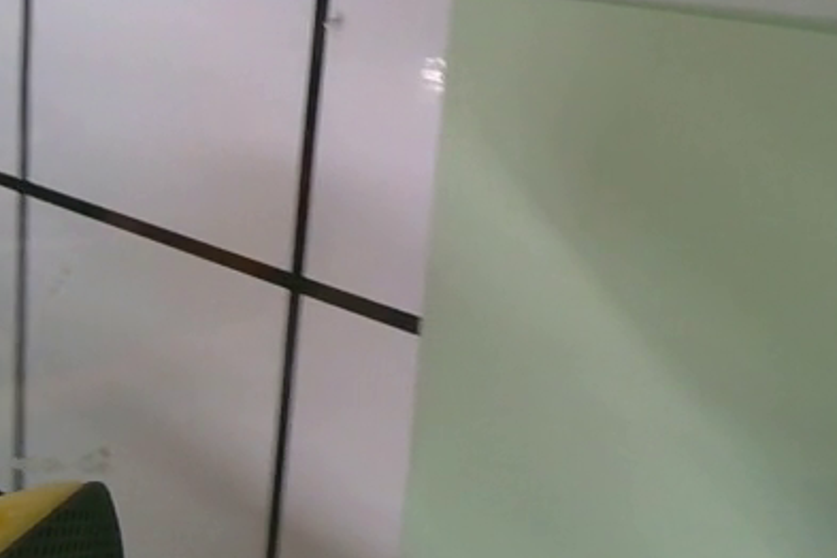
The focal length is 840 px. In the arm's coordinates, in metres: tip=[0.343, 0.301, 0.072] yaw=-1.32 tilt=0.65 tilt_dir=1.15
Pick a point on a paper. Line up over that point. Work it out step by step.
Paper: at (695, 373)
Where the gripper would land: (654, 383)
Gap right in the picture ≈ 0.007 m
Gap up in the picture ≈ 0.002 m
Picture right, in the arm's axes = (cos(yaw), sin(yaw)) = (cos(-1.32), sin(-1.32)) = (0.248, -0.969)
Picture up, in the arm's axes = (-sin(yaw), cos(yaw)) = (0.969, 0.248)
Move = gap right × picture right + gap up × picture up = 0.007 × (0.248, -0.969) + 0.002 × (0.969, 0.248) = (0.004, -0.006) m
New position = tip + move = (0.343, 0.301) + (0.004, -0.006) = (0.347, 0.295) m
Length of the move = √(0.004² + (-0.006)²) = 0.007 m
Lined up to begin with (within 0.02 m)? 0.007 < 0.02, so yes
